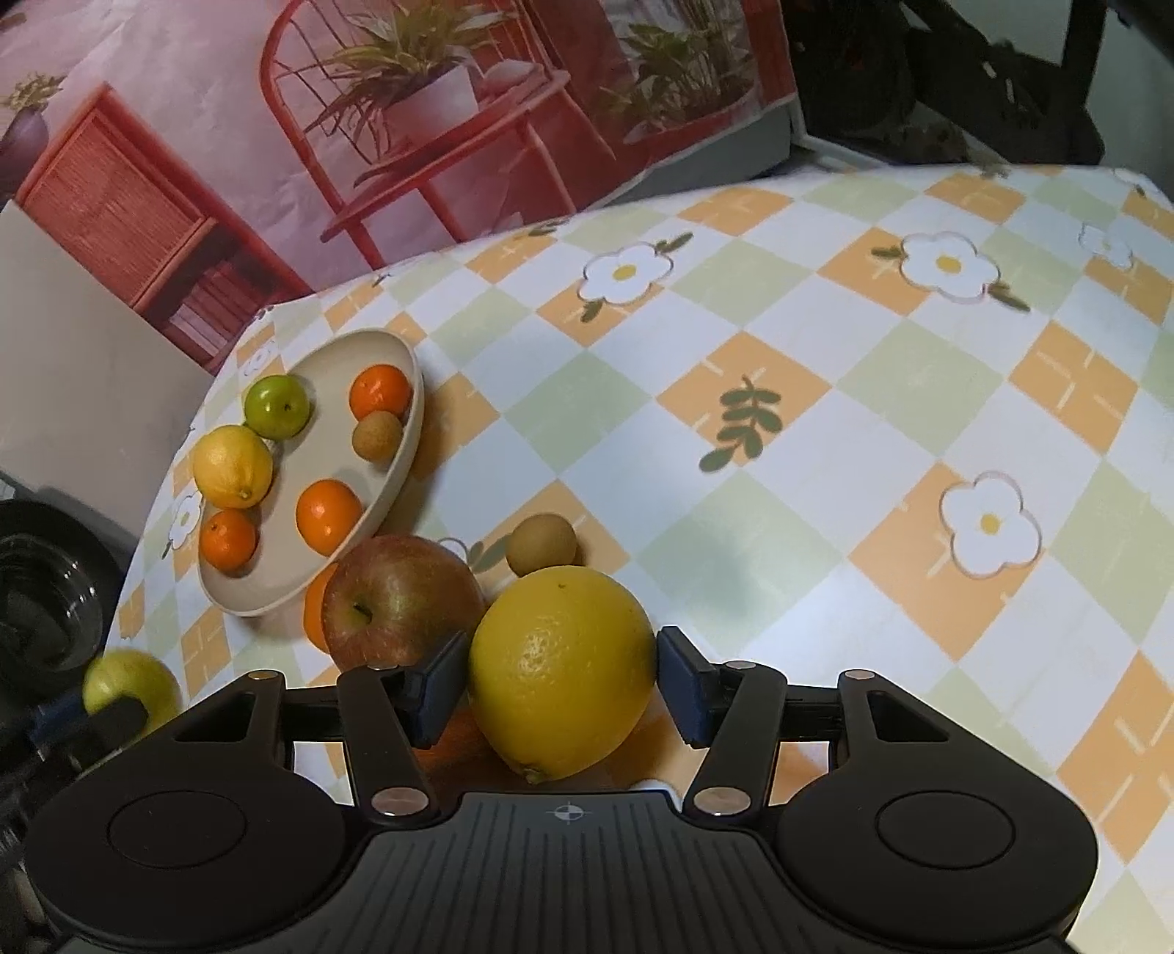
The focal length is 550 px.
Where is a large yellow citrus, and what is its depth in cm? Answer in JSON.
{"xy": [562, 670], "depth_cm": 12.4}
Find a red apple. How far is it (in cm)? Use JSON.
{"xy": [399, 597], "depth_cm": 17.8}
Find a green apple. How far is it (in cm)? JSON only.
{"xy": [129, 685], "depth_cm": 15.8}
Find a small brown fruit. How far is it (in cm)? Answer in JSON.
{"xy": [541, 542], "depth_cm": 20.5}
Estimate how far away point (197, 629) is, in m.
0.316
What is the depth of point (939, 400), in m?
0.180
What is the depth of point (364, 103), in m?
0.572
